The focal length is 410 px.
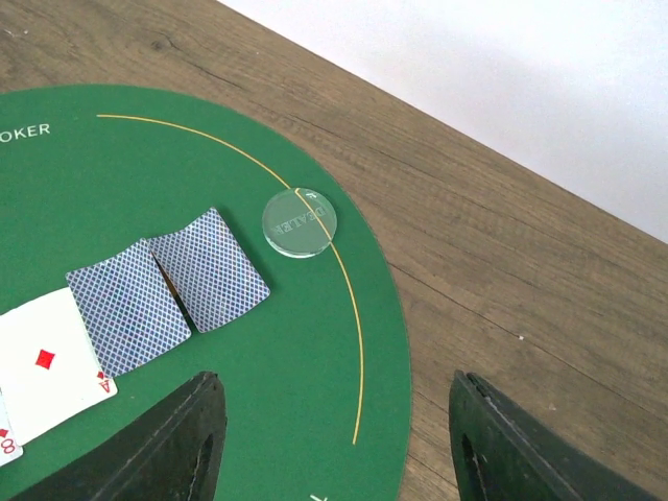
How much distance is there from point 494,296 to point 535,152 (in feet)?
0.501

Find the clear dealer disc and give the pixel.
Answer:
(300,221)

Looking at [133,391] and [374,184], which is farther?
[374,184]

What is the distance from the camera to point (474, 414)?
8.3cm

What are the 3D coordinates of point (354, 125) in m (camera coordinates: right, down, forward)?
(0.022, -0.120, 0.393)

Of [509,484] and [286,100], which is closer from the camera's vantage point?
[509,484]

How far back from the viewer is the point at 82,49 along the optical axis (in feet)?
1.267

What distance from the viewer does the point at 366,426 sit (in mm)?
280

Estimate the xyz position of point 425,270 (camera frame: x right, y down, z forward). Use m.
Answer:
(0.077, 0.017, 0.338)

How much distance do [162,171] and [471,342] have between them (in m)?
0.288

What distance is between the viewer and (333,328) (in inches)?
12.02

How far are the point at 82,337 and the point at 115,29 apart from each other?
0.313 metres

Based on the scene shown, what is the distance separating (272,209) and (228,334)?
0.105 m

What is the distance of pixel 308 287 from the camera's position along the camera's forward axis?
31.6 cm

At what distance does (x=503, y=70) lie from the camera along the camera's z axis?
0.342 m

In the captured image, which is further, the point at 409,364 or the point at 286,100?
the point at 286,100

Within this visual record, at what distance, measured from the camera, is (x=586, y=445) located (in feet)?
0.969

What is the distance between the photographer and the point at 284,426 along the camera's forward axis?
0.894ft
